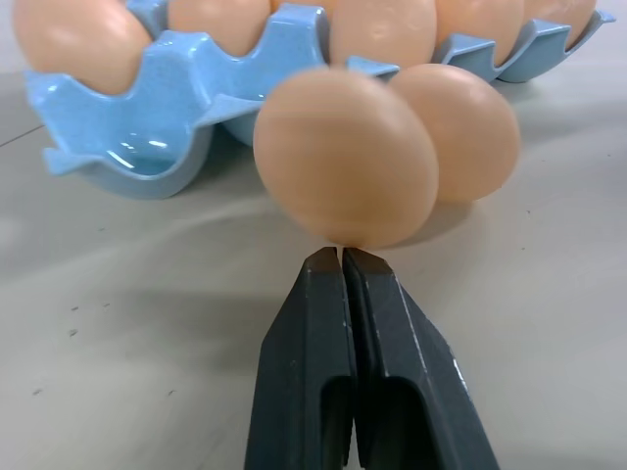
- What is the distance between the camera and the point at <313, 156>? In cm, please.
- 8.3 cm
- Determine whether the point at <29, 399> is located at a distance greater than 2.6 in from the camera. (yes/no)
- yes
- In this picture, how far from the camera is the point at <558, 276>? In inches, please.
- 4.4 in
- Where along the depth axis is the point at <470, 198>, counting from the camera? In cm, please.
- 11.6 cm
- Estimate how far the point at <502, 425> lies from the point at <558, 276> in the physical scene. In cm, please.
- 5.0 cm
